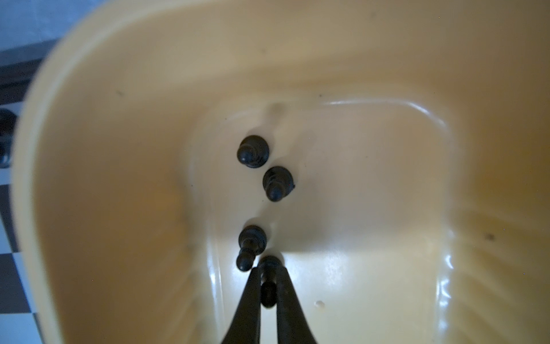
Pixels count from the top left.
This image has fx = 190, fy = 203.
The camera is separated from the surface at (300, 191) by 0.101 m.
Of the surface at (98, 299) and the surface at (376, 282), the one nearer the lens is the surface at (98, 299).
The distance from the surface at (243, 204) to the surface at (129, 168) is 0.055 m.
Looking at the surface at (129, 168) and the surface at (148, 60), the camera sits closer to the surface at (148, 60).
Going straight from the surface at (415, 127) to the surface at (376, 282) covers 0.079 m.
